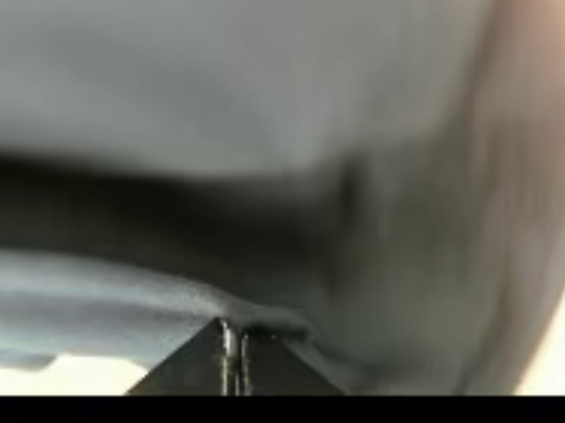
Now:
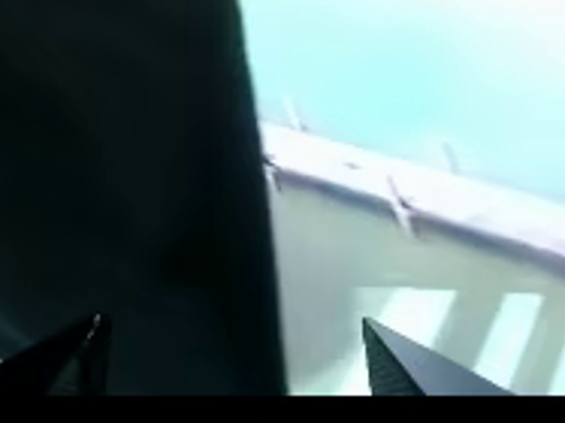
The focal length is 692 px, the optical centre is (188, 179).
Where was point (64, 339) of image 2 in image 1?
on the gripper
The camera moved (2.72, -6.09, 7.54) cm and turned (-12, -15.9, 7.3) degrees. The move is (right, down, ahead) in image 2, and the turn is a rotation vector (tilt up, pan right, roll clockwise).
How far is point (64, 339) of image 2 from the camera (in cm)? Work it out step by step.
In image 1: it moves with the camera, so can't triangulate
Depth by eye ≈ 17.0 cm
